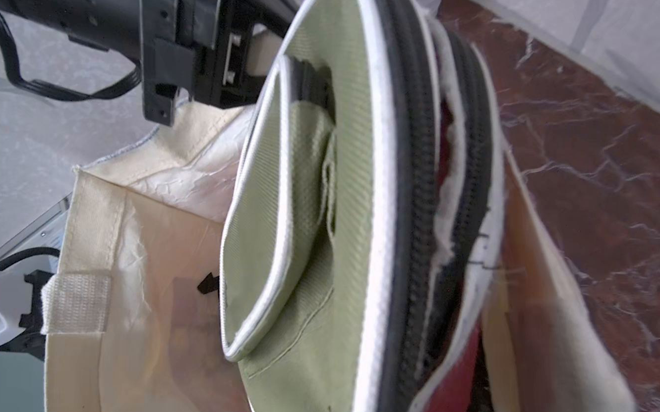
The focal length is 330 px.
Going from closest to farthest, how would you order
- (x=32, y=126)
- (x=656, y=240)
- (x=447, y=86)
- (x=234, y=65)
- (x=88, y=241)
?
(x=447, y=86), (x=234, y=65), (x=88, y=241), (x=656, y=240), (x=32, y=126)

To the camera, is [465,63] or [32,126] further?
[32,126]

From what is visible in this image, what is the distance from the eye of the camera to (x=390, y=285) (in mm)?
60

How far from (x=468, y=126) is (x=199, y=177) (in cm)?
22.4

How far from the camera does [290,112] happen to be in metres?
0.125

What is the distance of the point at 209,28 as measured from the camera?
0.155 metres

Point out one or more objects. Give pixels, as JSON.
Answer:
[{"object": "maroon cover", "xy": [441, 407]}]

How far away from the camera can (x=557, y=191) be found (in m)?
0.402

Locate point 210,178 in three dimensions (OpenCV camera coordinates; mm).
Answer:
(-89, -18, 262)

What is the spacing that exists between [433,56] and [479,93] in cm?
1.6

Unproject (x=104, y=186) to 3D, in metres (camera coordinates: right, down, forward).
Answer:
(-0.161, -0.011, 0.257)

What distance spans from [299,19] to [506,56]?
49.7 centimetres

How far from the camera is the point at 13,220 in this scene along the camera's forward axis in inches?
26.05

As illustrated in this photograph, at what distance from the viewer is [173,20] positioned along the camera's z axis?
0.151 meters

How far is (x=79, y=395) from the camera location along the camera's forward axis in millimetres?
218

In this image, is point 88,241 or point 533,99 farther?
point 533,99

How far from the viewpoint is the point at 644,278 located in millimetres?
333

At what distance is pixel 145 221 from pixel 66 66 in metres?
0.440
